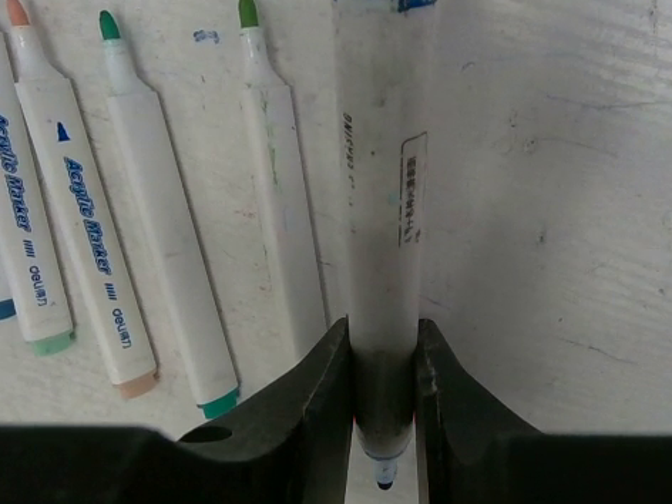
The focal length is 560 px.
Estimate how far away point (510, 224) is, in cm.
13.7
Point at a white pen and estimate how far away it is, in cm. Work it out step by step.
Pixel: (66, 163)
Edge pixels: (18, 0), (136, 395)
Size in pixels = sqrt((136 - 18)^2 + (395 - 0)^2) = 412 px
Actual size: about 11.1 cm
Depth = focal length * actual size / size in pixels = 560 * 11.1 / 412 = 15.1 cm
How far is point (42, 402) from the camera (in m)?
0.190
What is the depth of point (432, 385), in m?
0.099
